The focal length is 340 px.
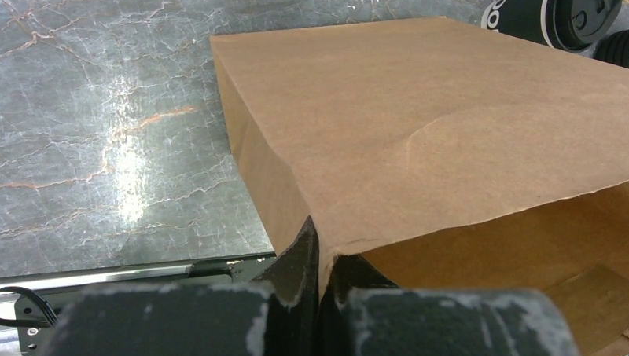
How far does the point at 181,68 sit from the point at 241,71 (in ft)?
0.423

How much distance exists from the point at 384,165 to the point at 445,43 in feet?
0.669

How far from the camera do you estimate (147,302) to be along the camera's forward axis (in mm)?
33

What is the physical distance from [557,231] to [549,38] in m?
0.226

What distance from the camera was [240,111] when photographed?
21.1 centimetres

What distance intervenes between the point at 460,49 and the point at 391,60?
2.70 inches

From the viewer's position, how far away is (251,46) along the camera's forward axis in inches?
11.40

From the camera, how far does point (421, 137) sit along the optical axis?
158 mm

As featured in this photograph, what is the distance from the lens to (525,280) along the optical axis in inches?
8.86

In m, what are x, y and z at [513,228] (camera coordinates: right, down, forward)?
(0.157, 0.040, 0.262)

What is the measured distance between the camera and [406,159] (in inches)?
5.66

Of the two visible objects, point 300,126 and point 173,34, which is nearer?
point 300,126

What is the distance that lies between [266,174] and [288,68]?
0.333ft

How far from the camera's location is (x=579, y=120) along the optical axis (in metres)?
0.168

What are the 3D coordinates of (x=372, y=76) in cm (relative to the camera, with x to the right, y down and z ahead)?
(3.8, -6.7, 22.4)

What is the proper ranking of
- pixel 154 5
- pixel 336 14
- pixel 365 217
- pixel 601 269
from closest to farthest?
pixel 365 217 → pixel 601 269 → pixel 154 5 → pixel 336 14

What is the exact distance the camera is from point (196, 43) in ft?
1.092

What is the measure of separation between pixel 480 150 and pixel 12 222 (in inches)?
15.44

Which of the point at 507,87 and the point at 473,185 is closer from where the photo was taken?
the point at 473,185

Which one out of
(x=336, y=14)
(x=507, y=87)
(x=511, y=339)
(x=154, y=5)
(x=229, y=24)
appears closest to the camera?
(x=511, y=339)

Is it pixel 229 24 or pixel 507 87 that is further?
pixel 229 24

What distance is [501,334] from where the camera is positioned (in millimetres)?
30

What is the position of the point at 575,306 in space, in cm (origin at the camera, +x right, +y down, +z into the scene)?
(16.3, 8.0, 20.5)
